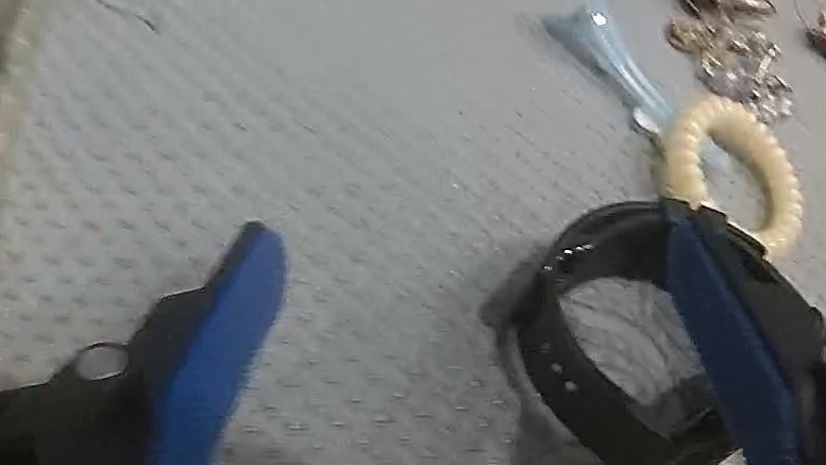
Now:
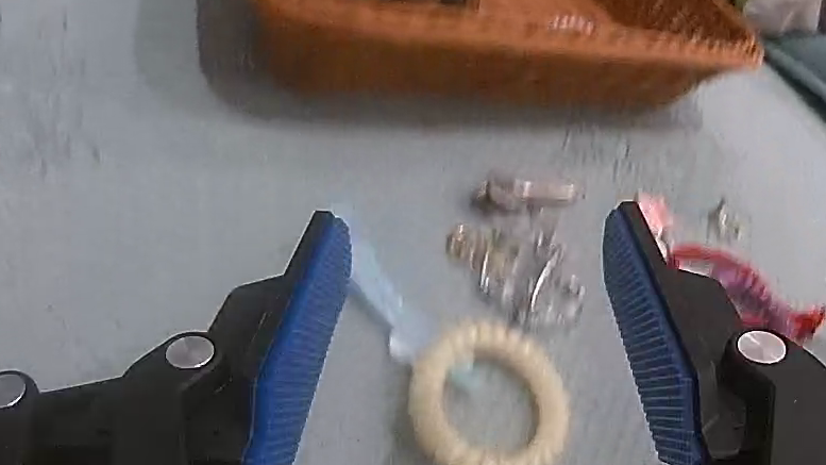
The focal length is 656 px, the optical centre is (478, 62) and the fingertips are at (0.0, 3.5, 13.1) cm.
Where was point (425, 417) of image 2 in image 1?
[684, 181]
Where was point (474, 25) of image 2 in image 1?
out of view
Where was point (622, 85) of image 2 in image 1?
out of view
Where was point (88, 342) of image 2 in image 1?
[325, 104]
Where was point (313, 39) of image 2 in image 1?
out of view
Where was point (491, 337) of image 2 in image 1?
[728, 116]
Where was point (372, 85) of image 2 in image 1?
out of view
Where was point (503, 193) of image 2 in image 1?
out of view
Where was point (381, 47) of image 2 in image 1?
out of view
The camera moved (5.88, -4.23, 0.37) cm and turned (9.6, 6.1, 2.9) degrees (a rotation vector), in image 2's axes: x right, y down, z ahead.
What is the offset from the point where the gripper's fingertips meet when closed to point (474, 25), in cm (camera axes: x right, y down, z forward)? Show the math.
Match in image 1: out of view, so can't triangulate
Depth ≈ 26.2 cm
Right of the camera = (x - centre x) * depth / focal length = (474 - 478) * 26.2 / 656 = -0.2 cm
Down from the camera = (y - centre y) * depth / focal length = (25 - 62) * 26.2 / 656 = -1.5 cm
From the fingertips = (right, down, depth) - fingertips = (-0.2, -1.5, 26.2) - (0.0, 3.5, 13.1) = (-0.2, -5.0, 13.1) cm
Between the fingers? no
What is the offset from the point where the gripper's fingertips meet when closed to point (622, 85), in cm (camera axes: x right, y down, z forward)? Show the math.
Match in image 1: out of view, so can't triangulate
Depth ≈ 34.1 cm
Right of the camera = (x - centre x) * depth / focal length = (622 - 478) * 34.1 / 656 = 7.5 cm
Down from the camera = (y - centre y) * depth / focal length = (85 - 62) * 34.1 / 656 = 1.2 cm
From the fingertips = (right, down, depth) - fingertips = (7.5, 1.2, 34.1) - (0.0, 3.5, 13.1) = (7.5, -2.3, 21.0) cm
Between the fingers? no
